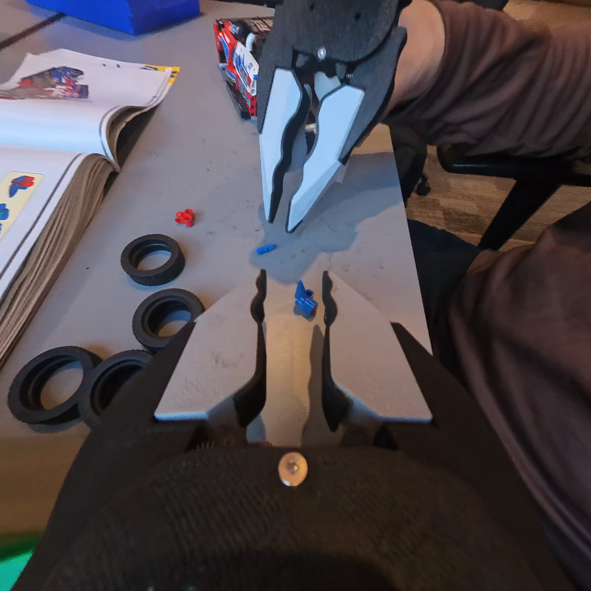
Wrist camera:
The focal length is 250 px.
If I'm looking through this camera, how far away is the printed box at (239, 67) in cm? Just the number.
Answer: 32.0
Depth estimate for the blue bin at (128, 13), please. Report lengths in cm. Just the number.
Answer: 40.5
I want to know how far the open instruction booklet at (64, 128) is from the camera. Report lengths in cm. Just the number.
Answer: 23.1
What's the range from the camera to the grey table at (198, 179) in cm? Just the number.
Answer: 25.9
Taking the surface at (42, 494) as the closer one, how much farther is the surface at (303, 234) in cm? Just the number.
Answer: 10.5
